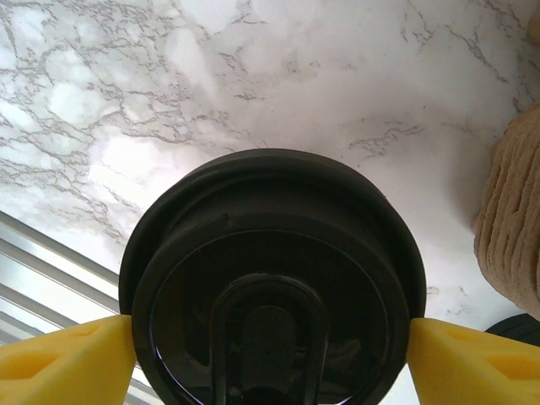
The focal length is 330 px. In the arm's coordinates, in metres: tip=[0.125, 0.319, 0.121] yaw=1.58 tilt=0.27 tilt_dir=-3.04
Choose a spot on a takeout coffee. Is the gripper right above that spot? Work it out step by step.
Takeout coffee: at (270, 287)
Spot straight below the gripper: (271, 331)
Offset right in the image ≈ 0.000 m
Offset up in the image ≈ 0.018 m
Image right, in the arm's axes = (cos(yaw), sin(yaw)) = (cos(1.58), sin(1.58)) = (-0.009, 1.000)
Image up, in the arm's axes = (-sin(yaw), cos(yaw)) = (-1.000, -0.009)
Move = offset right × image right + offset up × image up = 0.000 × (-0.009, 1.000) + 0.018 × (-1.000, -0.009) = (-0.018, 0.000) m
Goal = tip + move = (0.125, 0.319) + (-0.018, 0.000) = (0.107, 0.319) m
Length of the move = √((-0.018)² + 0.000²) = 0.018 m
Lined up (within 0.02 m)? 0.018 < 0.02, so yes
